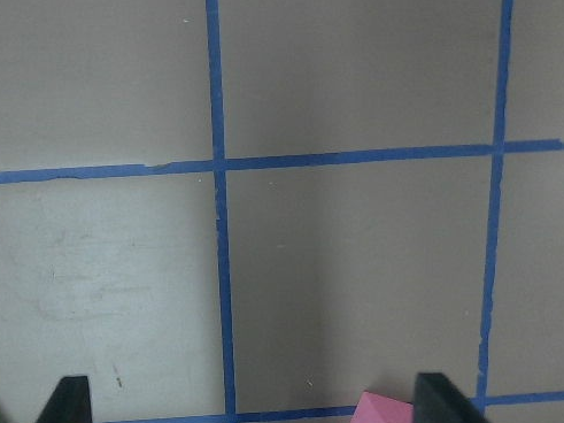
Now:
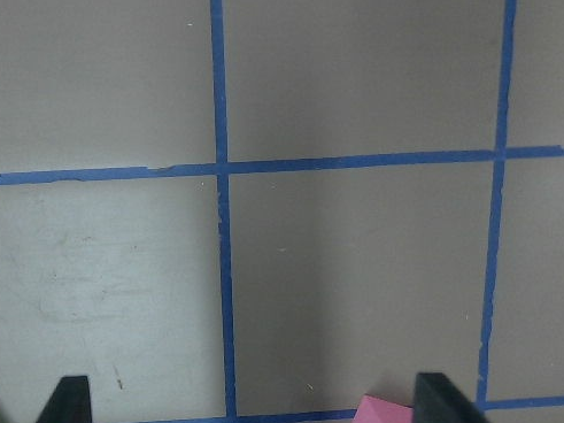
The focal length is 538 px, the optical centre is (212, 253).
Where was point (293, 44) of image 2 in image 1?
[289, 40]
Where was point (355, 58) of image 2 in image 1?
[352, 53]
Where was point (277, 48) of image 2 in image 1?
[273, 44]
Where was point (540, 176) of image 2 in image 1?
[539, 170]
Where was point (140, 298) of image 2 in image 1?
[139, 296]
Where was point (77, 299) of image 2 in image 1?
[75, 297]
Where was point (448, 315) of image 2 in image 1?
[448, 311]
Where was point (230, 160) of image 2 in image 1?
[227, 156]
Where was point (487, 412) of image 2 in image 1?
[487, 408]
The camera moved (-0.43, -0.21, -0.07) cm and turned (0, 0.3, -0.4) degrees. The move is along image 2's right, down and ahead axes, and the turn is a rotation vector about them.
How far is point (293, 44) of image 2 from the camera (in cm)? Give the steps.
In image 1: (289, 40)
Lens distortion: small
With the camera's turn undone = (289, 40) rotated by (0, -0.3, 0.4) degrees = (288, 41)
Shift in x = 288 - 293 = -5 px, too small to triangulate
Depth by eye ~ 43.8 cm
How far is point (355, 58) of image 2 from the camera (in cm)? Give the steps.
In image 1: (352, 53)
Lens distortion: small
With the camera's turn undone = (352, 53) rotated by (0, -0.3, 0.4) degrees = (350, 54)
Shift in x = 350 - 355 = -5 px, too small to triangulate
Depth by eye ~ 44.1 cm
